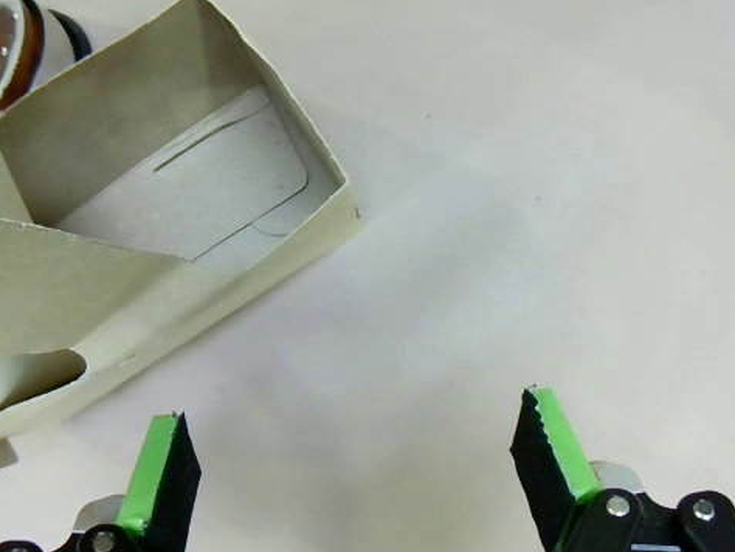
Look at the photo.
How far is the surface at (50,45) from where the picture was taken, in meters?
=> 0.194m.
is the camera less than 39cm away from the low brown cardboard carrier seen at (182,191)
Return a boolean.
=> True
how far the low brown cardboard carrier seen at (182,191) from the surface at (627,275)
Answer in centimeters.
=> 20.4cm.
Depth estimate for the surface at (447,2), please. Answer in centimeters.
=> 24.5cm.
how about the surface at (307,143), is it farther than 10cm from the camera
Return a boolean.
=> True
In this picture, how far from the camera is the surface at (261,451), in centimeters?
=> 23.7cm.
